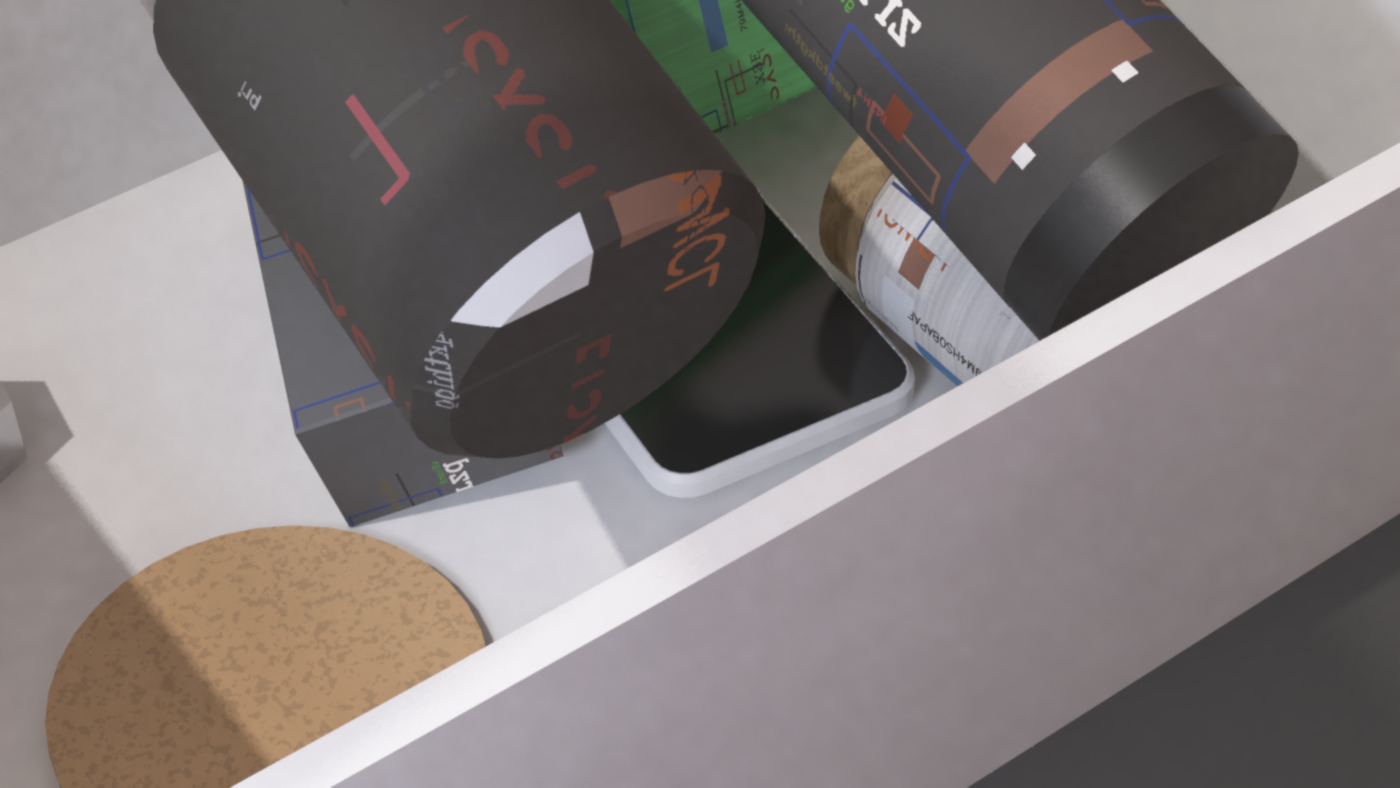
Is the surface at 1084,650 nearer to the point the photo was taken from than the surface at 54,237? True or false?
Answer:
True
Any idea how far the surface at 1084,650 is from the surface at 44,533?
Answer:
25.1 cm
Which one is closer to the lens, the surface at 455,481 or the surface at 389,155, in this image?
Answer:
The surface at 389,155
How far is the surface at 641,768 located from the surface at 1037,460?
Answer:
9.9 cm
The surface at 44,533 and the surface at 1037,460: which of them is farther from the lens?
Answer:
The surface at 44,533
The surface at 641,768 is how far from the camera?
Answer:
48.8 cm
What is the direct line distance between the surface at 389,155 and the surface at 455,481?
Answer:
12.3 cm
